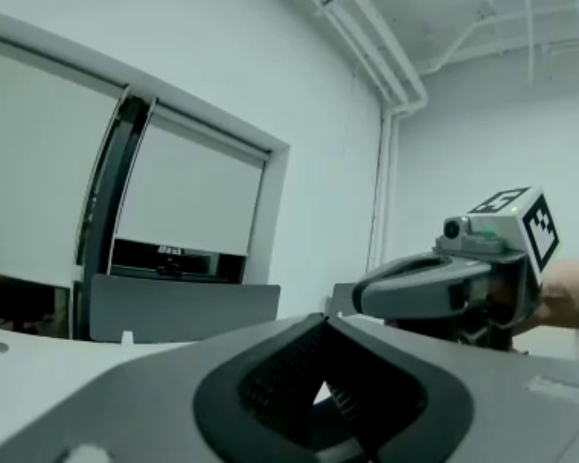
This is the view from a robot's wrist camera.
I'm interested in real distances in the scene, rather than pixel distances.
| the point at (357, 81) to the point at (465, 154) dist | 1.3 m |
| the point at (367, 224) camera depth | 2.0 m |
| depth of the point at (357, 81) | 1.8 m |
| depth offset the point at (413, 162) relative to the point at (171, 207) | 1.0 m |
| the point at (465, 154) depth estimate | 1.7 m |
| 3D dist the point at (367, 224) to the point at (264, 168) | 1.1 m |
